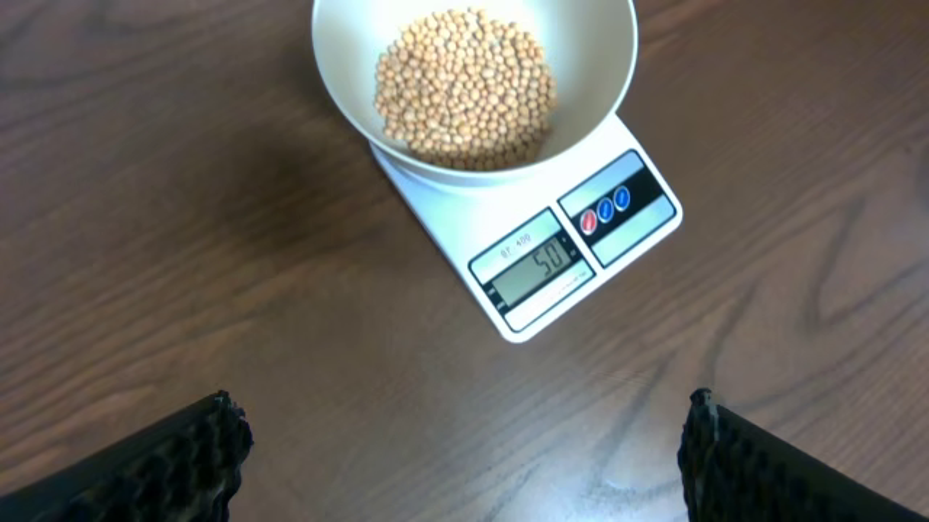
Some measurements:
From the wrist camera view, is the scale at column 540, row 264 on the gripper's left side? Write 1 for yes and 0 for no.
0
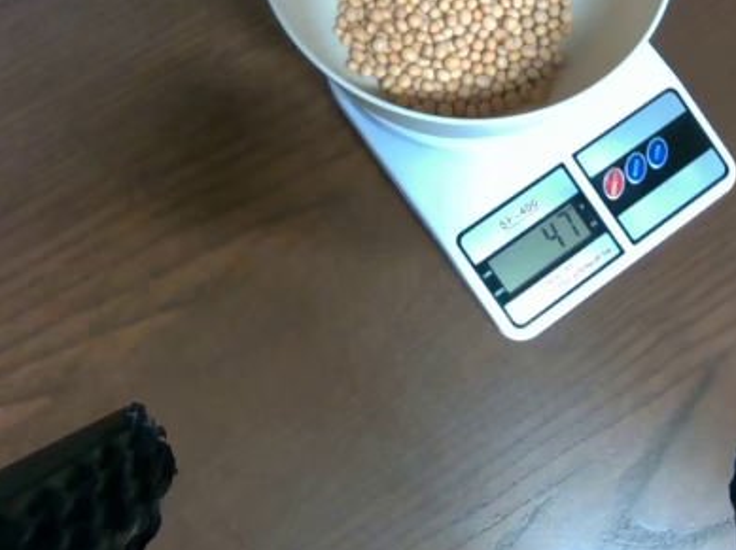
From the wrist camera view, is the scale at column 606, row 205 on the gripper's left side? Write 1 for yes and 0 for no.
0
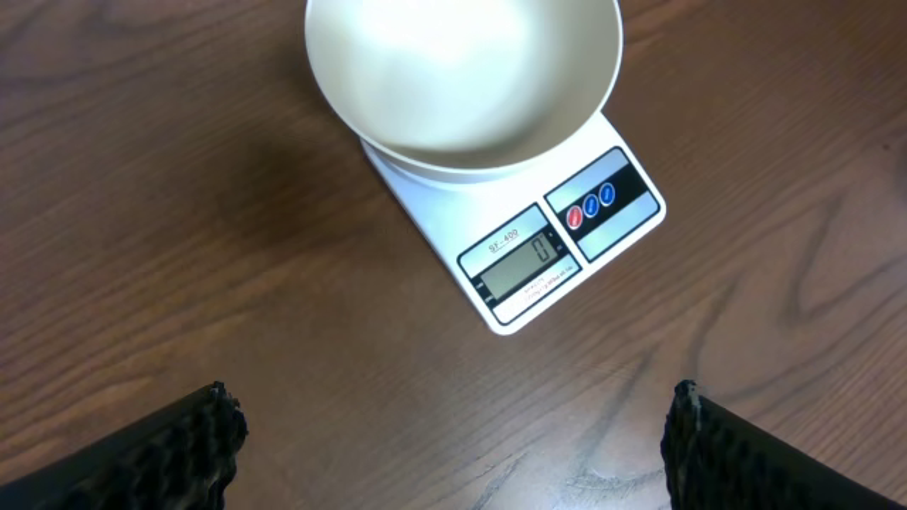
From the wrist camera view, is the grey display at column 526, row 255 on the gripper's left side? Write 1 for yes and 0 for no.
0
